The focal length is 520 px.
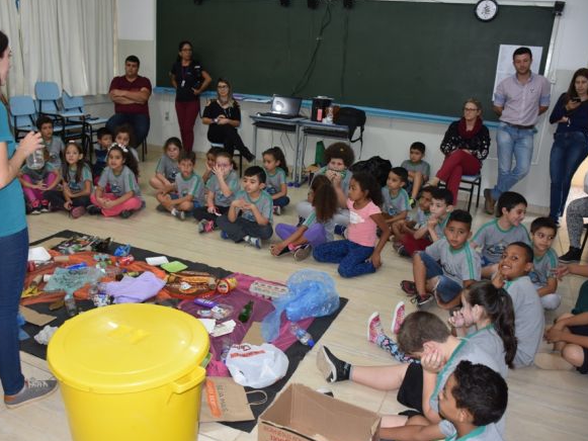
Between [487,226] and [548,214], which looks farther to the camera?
[548,214]

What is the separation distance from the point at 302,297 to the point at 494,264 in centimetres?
153

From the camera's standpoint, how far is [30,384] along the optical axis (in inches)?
92.1

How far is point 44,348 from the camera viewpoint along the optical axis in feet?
8.99

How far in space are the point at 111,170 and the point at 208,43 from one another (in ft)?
10.2

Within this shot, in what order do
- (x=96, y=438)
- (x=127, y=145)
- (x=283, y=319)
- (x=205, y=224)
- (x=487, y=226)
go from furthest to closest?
(x=127, y=145), (x=205, y=224), (x=487, y=226), (x=283, y=319), (x=96, y=438)

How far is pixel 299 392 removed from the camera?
81.0 inches

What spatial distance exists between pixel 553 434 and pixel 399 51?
5.04 m

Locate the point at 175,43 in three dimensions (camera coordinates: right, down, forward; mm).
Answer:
(-1737, -2589, 7596)

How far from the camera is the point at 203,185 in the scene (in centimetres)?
512

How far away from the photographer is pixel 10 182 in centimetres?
199

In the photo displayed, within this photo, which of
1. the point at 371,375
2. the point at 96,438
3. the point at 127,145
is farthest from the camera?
the point at 127,145

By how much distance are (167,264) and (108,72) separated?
5163 mm

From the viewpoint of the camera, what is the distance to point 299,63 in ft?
22.7

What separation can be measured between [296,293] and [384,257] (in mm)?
1389

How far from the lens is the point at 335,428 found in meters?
2.02

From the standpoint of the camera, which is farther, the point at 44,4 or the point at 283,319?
the point at 44,4

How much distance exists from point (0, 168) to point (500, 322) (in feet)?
7.14

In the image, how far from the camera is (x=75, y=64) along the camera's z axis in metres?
7.25

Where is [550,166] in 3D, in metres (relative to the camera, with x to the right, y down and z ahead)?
(2.77, -0.59, 5.72)

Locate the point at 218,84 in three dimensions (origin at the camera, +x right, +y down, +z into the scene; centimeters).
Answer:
(-101, -181, 690)

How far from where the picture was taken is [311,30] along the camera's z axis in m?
6.74

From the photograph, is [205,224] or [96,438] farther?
[205,224]
